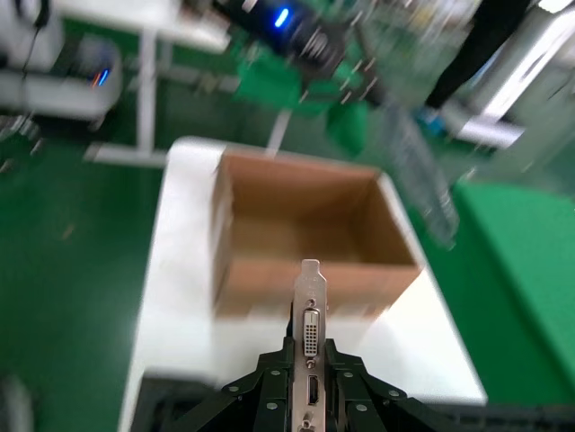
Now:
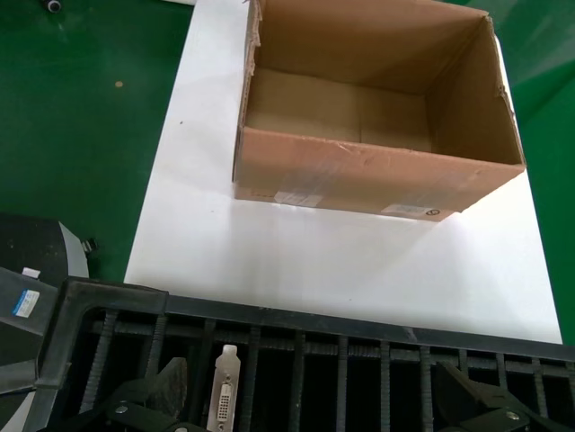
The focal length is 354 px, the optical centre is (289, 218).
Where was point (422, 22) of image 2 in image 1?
[336, 178]
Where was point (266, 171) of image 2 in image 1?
[245, 291]
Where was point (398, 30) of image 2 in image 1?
[321, 183]
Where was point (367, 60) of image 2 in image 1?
[301, 204]
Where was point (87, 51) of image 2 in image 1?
[35, 205]
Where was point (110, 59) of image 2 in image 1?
[59, 211]
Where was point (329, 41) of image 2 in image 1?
[273, 193]
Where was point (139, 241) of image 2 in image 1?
[136, 366]
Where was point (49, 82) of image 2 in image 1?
out of view
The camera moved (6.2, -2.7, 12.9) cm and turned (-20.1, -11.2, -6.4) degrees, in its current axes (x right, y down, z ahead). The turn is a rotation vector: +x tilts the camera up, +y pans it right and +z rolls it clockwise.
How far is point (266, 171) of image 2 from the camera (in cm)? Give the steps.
In image 1: (245, 291)
Lens distortion: small
Corrected for the turn = (245, 291) rotated by (20.1, 11.2, 6.4) degrees = (314, 164)
Disparity in x = 314 - 266 = 48 px
Pixels from centre = 314 - 289 = 25 px
Depth = (focal length × move right - pixels from centre × move ahead) / disparity = (354 × 6.2 - 25 × 12.9) / 48 = (2194.8 - 322.5) / 48 = 1872.3 / 48 = 39.0 cm
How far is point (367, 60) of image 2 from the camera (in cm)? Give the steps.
In image 1: (301, 204)
Lens distortion: small
Corrected for the turn = (301, 204) rotated by (20.1, 11.2, 6.4) degrees = (385, 76)
Disparity in x = 385 - 367 = 18 px
Pixels from centre = 385 - 289 = 96 px
Depth = (focal length × move right - pixels from centre × move ahead) / disparity = (354 × 6.2 - 96 × 12.9) / 18 = (2194.8 - 1238.4) / 18 = 956.4 / 18 = 53.1 cm
